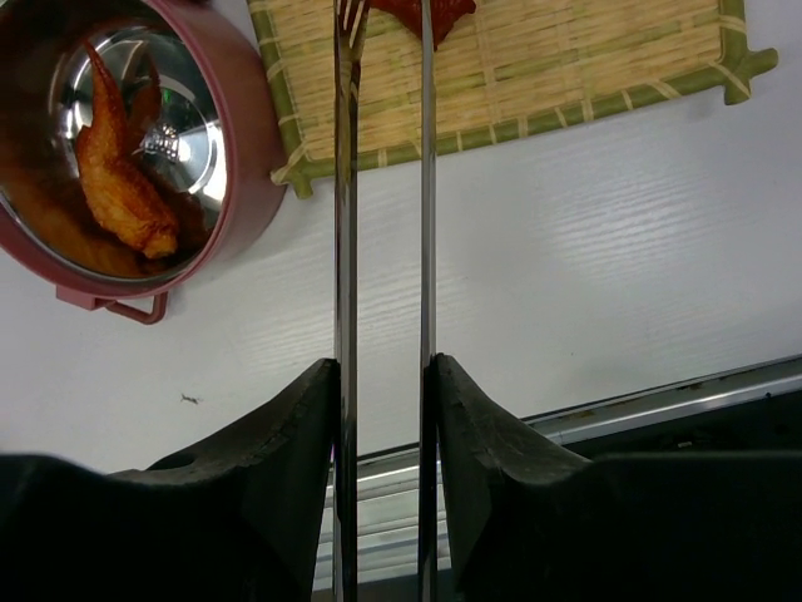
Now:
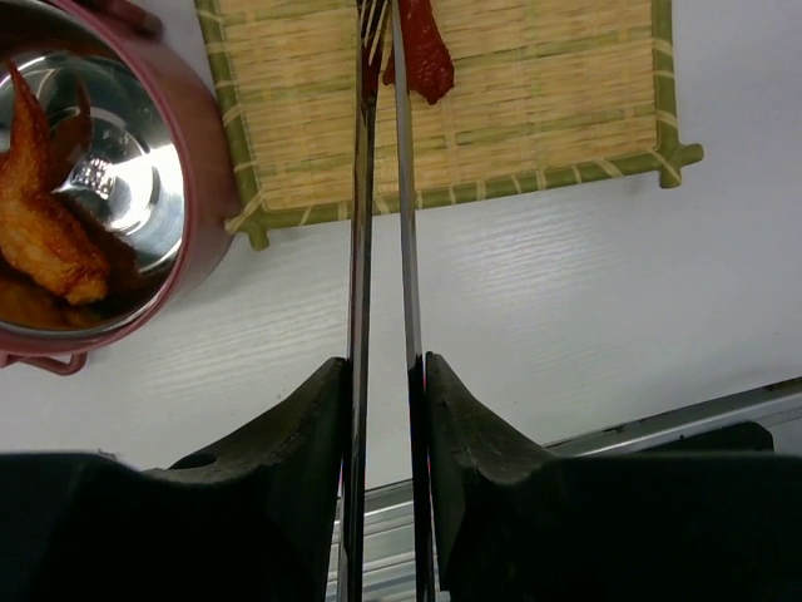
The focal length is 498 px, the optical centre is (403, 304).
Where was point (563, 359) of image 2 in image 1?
[623, 307]
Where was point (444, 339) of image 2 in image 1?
[493, 287]
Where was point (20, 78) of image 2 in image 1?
[95, 53]
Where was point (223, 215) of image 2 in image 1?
[270, 167]
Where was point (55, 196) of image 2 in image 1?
[132, 161]
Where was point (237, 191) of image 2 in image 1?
[282, 143]
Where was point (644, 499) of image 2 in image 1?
on the gripper
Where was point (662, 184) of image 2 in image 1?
[727, 101]
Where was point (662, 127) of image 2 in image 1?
[727, 34]
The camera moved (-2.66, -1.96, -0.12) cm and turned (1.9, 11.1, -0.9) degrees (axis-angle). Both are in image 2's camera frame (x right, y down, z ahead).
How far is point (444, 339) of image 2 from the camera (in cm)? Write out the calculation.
Match in image 1: (493, 287)
Lens distortion: small
With the camera's turn undone = (493, 287) rotated by (-1.9, -11.1, 0.9) degrees = (396, 304)
Disparity in x = 396 − 444 = -48 px
Pixels from centre = 396 − 403 = -7 px
Depth = (focal length × move right − pixels from centre × move ahead) ÷ disparity = (498 × (-2.66) − (-7) × (-0.12)) ÷ (-48) = (-1324.68 − 0.84) ÷ (-48) = -1325.52 ÷ (-48) = 27.6 cm
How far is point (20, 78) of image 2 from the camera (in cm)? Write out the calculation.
Match in image 1: (95, 53)
Lens distortion: small
With the camera's turn undone = (95, 53) rotated by (-1.9, -11.1, 0.9) degrees = (-46, 30)
Disparity in x = -46 − 20 = -66 px
Pixels from centre = -46 − 403 = -449 px
Depth = (focal length × move right − pixels from centre × move ahead) ÷ disparity = (498 × (-2.66) − (-449) × (-0.12)) ÷ (-66) = (-1324.68 − 53.88) ÷ (-66) = -1378.56 ÷ (-66) = 20.9 cm
